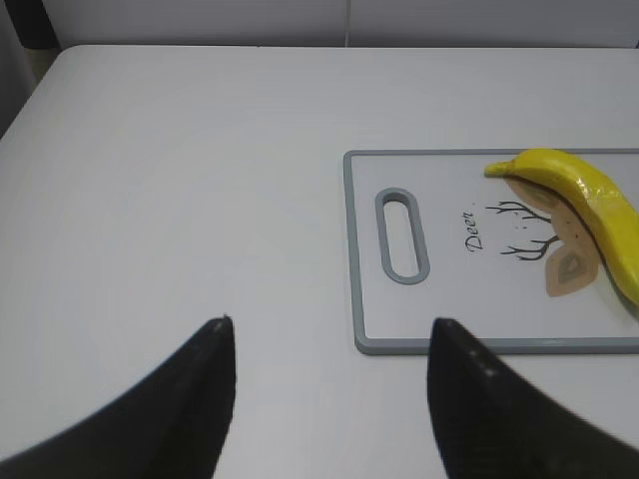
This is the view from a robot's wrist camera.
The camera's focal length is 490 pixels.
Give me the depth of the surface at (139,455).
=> 6.5 cm
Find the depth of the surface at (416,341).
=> 37.3 cm
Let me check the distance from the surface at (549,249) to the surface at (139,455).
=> 42.7 cm
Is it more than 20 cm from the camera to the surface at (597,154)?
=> Yes
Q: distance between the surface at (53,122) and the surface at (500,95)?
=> 52.2 cm
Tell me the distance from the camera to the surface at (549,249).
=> 42.9 cm
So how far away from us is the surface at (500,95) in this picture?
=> 58.6 cm
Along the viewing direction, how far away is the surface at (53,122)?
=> 56.8 cm
